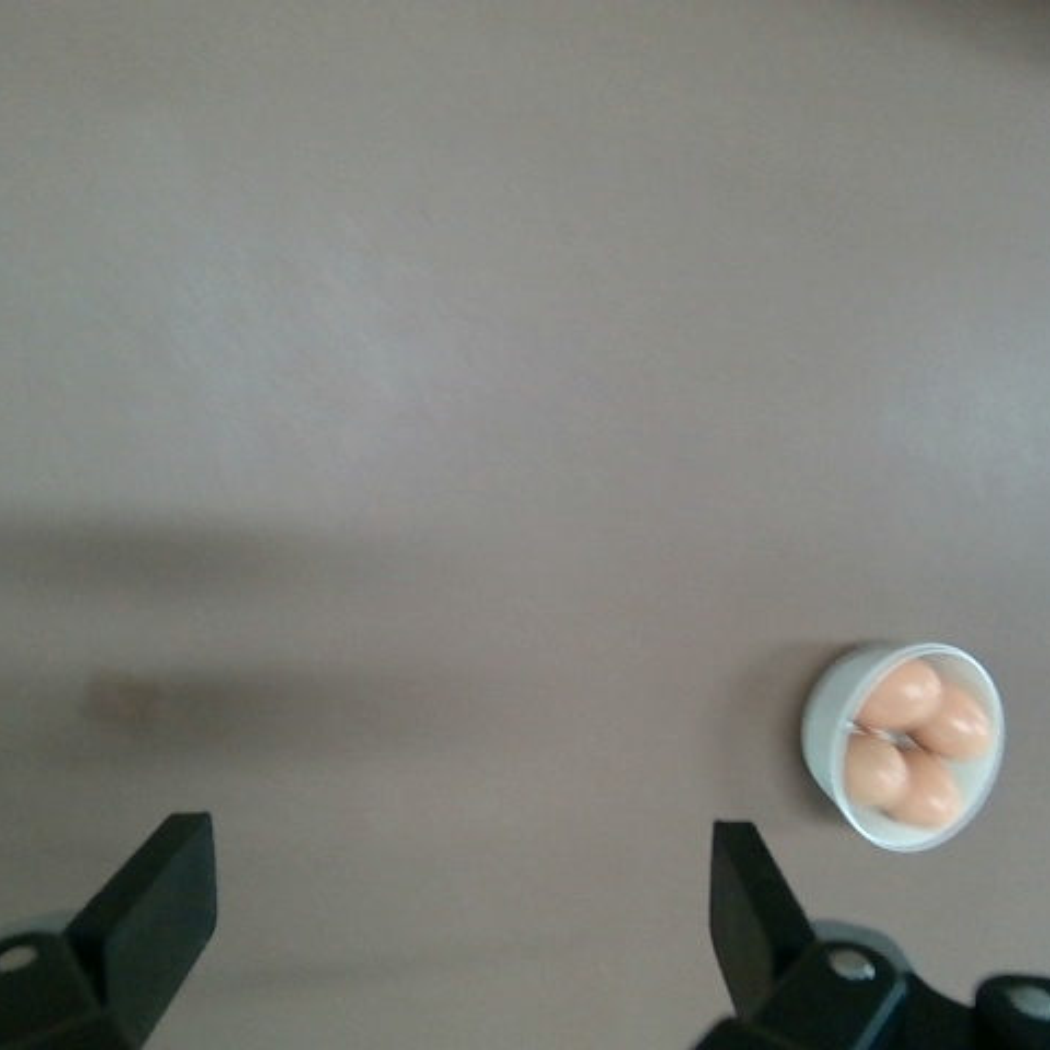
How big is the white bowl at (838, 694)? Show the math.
Real size ~ 11.9 cm
Edges: (903, 646), (903, 852)
Size in pixels = 852 - 646 = 206 px
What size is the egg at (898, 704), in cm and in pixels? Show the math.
Real size ~ 4.7 cm
Edges: (874, 729), (933, 671)
Size in pixels = sqrt((933 - 874)**2 + (729 - 671)**2) = 83 px
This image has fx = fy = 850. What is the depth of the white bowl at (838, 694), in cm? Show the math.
Distance = focal length * real size / size in pixels = 850 * 11.9 / 206 = 49.1 cm
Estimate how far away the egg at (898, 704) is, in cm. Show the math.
Distance = focal length * real size / size in pixels = 850 * 4.7 / 83 = 48.1 cm
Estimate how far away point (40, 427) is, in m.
0.354
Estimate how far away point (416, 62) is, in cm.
38.8
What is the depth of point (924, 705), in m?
0.473
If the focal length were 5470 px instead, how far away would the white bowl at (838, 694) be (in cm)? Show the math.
Distance = focal length * real size / size in pixels = 5470 * 11.9 / 206 = 316.0 cm
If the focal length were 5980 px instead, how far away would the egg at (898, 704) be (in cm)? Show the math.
Distance = focal length * real size / size in pixels = 5980 * 4.7 / 83 = 338.6 cm
